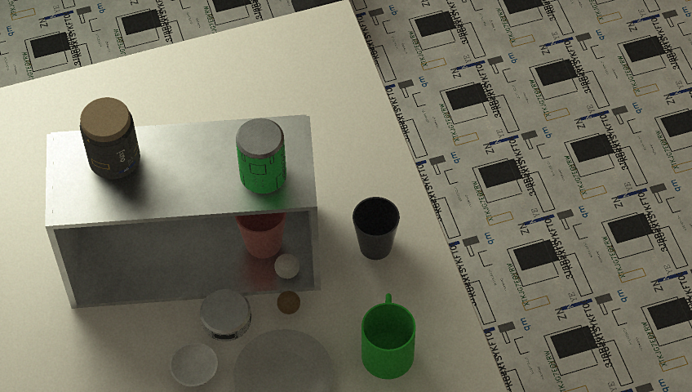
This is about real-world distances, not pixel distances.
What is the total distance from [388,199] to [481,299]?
111.5cm

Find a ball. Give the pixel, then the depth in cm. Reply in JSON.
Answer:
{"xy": [286, 265], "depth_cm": 277.1}

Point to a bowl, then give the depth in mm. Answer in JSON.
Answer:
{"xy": [193, 364], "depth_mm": 2728}

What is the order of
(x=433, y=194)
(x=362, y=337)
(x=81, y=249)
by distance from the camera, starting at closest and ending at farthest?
(x=362, y=337) < (x=81, y=249) < (x=433, y=194)

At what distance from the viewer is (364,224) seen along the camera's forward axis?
2829 millimetres

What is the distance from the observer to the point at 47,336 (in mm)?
2762

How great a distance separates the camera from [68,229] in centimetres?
274.8

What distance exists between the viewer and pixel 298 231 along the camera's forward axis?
9.363 ft

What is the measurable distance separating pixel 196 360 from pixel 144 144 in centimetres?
37.5

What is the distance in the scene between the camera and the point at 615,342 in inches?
148.96

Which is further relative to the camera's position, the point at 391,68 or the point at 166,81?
the point at 391,68

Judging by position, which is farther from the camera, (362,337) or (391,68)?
(391,68)

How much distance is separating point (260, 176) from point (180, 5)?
73.29 inches

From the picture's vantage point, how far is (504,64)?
4205mm

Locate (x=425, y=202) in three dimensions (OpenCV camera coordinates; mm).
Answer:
(140, 12, 2895)

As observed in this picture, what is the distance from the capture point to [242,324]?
2.734 metres

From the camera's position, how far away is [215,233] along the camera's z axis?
2853 millimetres

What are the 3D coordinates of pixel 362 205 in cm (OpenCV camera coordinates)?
(2.8, 1.6, 278.8)

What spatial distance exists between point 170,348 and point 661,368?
142.9 centimetres
